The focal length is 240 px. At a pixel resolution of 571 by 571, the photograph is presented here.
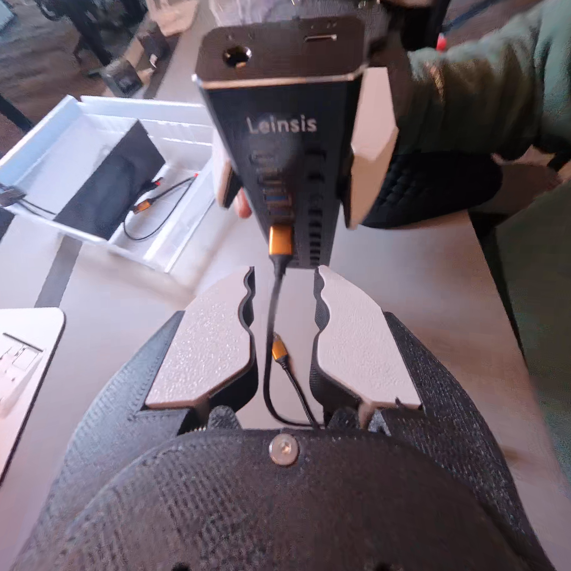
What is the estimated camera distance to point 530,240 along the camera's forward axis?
0.219m

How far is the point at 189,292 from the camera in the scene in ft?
1.043

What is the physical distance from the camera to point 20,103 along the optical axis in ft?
8.376

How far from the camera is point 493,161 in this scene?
0.944 ft

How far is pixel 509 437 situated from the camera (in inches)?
7.83

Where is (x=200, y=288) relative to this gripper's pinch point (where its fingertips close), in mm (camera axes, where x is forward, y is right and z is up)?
(173, -113, -12)

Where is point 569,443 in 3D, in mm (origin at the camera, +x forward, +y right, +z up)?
(178, 211, -118)

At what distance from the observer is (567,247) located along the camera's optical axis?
0.621 feet

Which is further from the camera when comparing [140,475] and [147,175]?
[147,175]

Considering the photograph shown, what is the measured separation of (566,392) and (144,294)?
439 millimetres

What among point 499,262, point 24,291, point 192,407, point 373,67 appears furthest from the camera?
point 24,291

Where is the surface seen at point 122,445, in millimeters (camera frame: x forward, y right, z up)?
(54, -36, -36)

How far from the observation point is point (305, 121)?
0.263 feet

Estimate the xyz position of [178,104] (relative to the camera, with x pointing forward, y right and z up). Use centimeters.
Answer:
(31.6, -14.1, 23.8)

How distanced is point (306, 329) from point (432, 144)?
0.251 metres

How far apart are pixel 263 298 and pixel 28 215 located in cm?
30.0

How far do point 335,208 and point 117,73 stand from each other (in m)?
0.814

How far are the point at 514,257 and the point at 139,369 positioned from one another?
0.317 meters

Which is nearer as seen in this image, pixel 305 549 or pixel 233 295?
pixel 305 549

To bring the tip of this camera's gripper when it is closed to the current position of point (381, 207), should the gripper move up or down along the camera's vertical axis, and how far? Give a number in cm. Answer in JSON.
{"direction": "up", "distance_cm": 8.5}

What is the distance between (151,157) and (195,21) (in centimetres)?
73.8

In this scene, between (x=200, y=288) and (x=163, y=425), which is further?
(x=200, y=288)

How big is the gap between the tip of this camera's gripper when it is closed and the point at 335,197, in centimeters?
5.0

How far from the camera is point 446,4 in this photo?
707mm

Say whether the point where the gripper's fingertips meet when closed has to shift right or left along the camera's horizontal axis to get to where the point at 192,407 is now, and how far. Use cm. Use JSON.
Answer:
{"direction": "left", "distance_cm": 2.4}

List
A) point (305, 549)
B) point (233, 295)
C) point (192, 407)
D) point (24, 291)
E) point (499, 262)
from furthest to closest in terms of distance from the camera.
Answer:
point (24, 291), point (499, 262), point (233, 295), point (192, 407), point (305, 549)

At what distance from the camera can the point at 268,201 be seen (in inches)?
4.81
